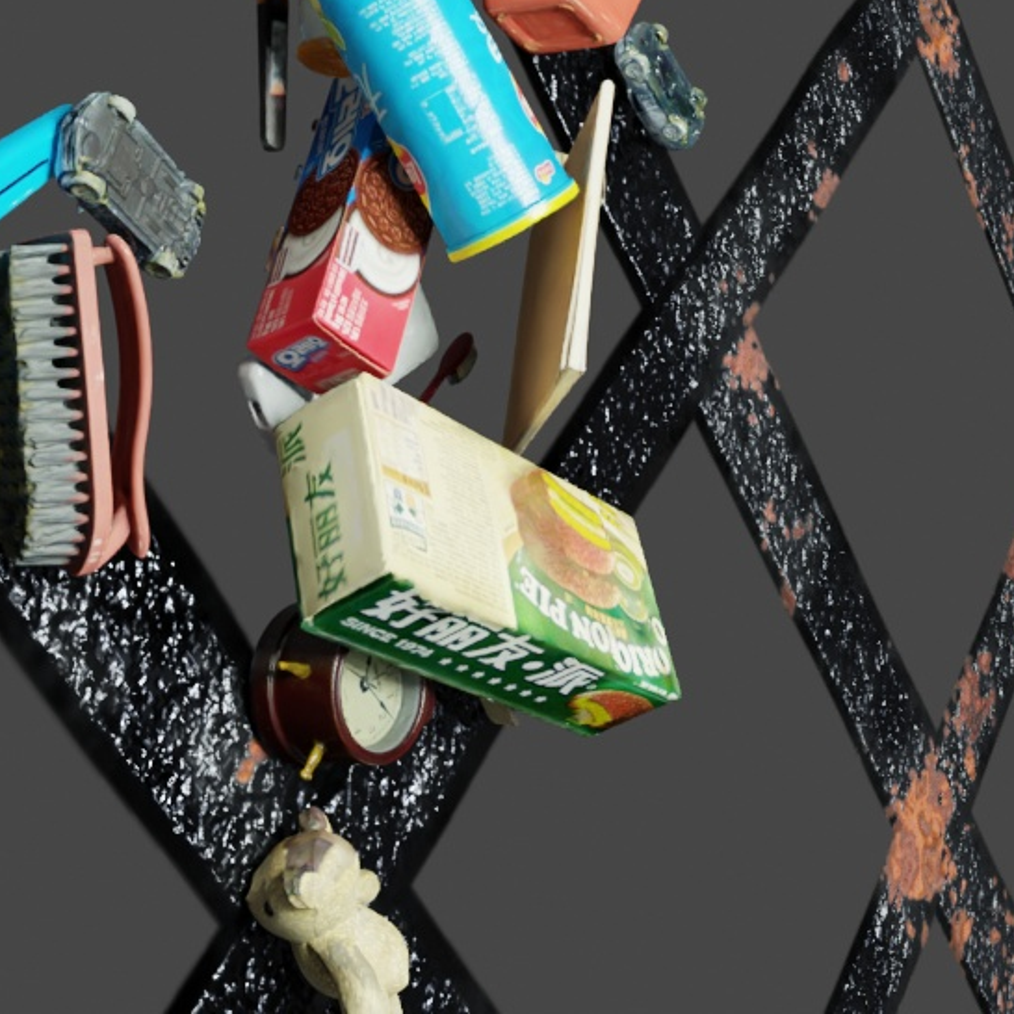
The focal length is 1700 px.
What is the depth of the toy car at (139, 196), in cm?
77.7
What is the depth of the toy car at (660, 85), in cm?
111.7
